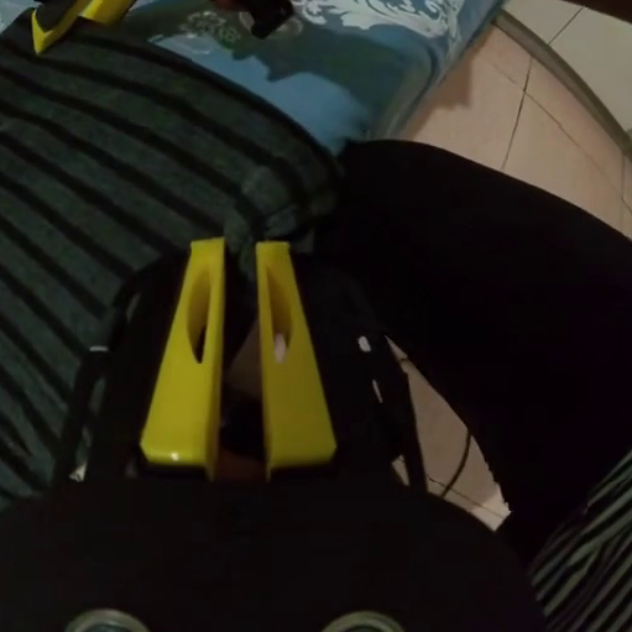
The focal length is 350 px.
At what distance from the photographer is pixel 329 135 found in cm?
30.0

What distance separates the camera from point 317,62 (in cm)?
30.1

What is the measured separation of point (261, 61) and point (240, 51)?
27mm

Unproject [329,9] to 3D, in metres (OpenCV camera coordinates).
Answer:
(0.037, -0.361, 0.312)

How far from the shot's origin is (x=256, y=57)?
0.286 metres

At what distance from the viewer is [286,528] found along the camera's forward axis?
5.2 centimetres

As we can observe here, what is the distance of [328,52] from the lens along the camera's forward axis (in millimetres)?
306

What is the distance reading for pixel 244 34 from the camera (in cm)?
28.6

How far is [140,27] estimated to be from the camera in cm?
26.4

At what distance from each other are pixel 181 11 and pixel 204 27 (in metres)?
0.046

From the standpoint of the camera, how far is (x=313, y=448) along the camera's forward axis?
0.071 m

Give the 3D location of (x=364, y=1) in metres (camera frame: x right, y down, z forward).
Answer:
(0.086, -0.390, 0.326)

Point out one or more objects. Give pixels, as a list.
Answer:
- navy striped pants (47, 233)
- tiled floor (529, 110)

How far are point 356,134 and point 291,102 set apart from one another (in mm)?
73
